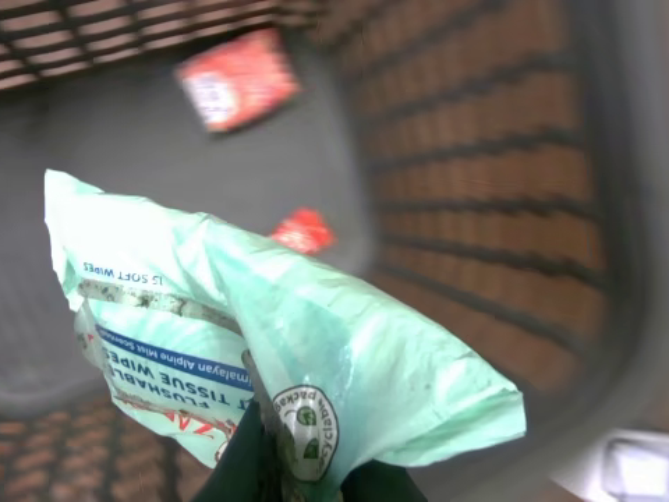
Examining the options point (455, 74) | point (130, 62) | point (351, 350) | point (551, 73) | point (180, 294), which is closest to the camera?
point (351, 350)

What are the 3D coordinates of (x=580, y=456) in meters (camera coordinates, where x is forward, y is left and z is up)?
(0.184, -0.099, -0.083)

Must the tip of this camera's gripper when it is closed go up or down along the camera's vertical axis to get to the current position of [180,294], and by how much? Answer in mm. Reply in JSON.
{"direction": "up", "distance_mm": 23}

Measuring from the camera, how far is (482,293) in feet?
0.948

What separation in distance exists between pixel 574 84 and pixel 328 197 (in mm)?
210

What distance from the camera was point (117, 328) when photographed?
0.385ft

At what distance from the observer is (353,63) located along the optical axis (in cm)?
34.2

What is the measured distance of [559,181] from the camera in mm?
228

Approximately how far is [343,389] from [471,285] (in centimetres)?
24.1

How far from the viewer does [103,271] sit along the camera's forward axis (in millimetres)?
117

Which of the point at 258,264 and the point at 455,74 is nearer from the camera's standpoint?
the point at 258,264

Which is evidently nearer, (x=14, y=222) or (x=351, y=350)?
(x=351, y=350)

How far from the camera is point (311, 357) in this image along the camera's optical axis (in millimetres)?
80

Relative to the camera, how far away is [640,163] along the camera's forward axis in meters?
0.193

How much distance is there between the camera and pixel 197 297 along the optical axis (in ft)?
0.354

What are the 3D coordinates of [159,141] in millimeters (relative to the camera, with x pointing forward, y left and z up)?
(339, 133, 83)

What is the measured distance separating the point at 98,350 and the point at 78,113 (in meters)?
0.263

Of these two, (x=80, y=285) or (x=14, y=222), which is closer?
(x=80, y=285)

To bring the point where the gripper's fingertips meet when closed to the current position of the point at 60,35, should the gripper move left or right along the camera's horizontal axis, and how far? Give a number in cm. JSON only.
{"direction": "left", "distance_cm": 15.3}

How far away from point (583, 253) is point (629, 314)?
0.034 metres

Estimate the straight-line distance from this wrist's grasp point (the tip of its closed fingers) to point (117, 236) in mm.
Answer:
67

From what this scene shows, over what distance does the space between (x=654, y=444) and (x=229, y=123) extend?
55.9 cm

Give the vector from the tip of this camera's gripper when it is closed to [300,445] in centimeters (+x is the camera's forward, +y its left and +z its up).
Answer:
(-2.7, 0.1, 0.5)

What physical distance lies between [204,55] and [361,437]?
1.049ft

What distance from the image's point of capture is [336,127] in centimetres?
37.0

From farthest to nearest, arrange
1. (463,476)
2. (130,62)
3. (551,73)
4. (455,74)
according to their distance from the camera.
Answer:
(130,62)
(455,74)
(551,73)
(463,476)

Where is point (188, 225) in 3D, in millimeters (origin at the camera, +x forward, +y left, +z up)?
(106, 35, 6)
